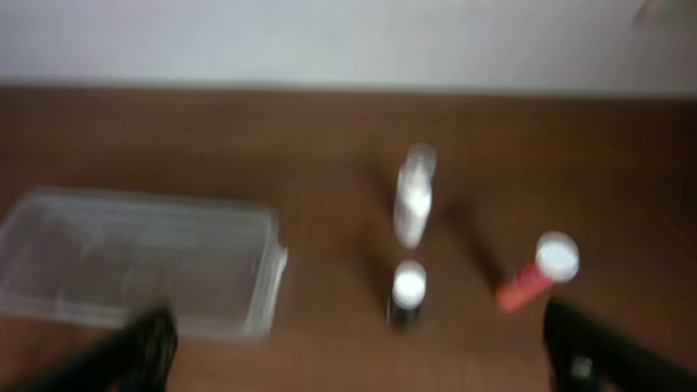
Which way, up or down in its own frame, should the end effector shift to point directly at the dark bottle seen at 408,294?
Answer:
down
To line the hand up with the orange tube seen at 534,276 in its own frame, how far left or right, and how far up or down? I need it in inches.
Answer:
right by 6.9 in, down by 5.3 in
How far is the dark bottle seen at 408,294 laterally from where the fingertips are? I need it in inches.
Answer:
right by 2.3 in
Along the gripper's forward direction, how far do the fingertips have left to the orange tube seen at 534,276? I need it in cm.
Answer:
~19.9 cm
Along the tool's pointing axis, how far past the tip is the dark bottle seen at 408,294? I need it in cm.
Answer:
~18.6 cm
